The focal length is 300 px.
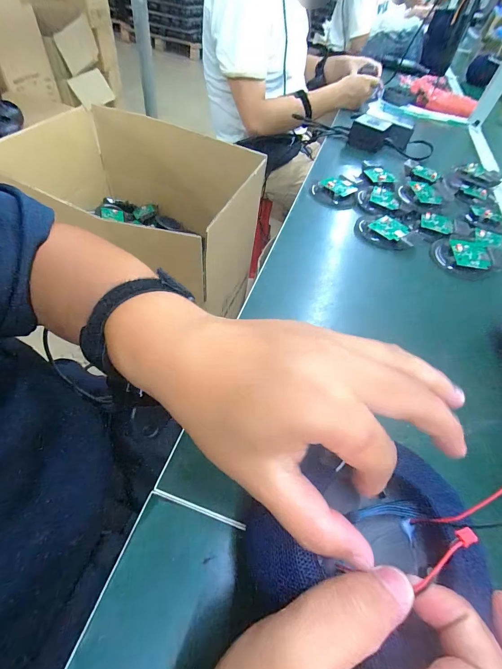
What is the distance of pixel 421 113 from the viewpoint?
0.929 m

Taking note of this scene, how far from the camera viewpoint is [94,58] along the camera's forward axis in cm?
199.4

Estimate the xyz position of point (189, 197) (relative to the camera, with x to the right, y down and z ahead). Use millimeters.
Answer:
(-197, -441, 950)

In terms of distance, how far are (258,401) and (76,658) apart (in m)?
0.206

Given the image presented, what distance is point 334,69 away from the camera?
1050mm

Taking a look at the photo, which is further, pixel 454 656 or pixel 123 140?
pixel 123 140

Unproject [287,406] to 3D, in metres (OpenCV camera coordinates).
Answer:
(0.015, 0.030, 0.124)

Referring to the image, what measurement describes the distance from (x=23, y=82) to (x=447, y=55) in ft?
7.355

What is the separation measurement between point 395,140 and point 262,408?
0.847m

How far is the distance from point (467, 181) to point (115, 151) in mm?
990

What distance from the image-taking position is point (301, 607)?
125mm

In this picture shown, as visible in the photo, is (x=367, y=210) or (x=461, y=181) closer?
(x=367, y=210)

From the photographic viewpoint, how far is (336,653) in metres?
0.113

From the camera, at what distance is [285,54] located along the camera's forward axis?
2.910ft

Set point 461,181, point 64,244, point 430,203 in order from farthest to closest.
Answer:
1. point 461,181
2. point 430,203
3. point 64,244

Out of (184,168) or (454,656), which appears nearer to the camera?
(454,656)

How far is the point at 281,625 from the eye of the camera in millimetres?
122

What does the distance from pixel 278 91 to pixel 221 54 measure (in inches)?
8.56

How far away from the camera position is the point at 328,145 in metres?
0.753

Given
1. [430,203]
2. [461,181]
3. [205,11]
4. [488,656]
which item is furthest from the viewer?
[205,11]

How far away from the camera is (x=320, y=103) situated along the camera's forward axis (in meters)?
0.887

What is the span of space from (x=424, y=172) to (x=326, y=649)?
0.789m

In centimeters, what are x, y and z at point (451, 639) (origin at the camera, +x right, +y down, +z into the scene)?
(7.9, 12.0, 11.7)
